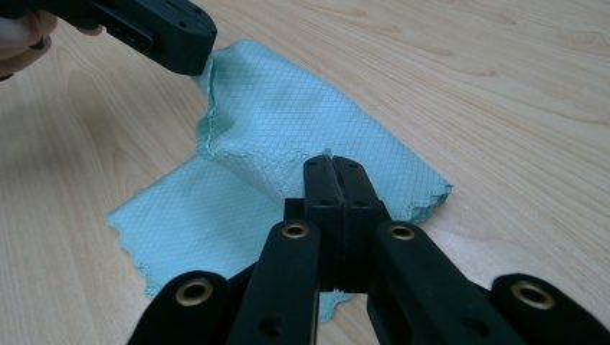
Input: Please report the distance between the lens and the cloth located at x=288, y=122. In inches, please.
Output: Close to 5.1 in.
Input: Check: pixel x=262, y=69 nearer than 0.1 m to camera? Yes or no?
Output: no
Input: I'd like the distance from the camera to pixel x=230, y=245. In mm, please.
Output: 165 mm from the camera.
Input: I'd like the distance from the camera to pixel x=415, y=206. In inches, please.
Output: Pixel x=415, y=206 sits about 5.4 in away.
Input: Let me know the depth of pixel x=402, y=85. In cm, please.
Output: I'd estimate 21.2 cm.
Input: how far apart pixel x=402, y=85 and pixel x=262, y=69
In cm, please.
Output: That's roughly 11.0 cm.
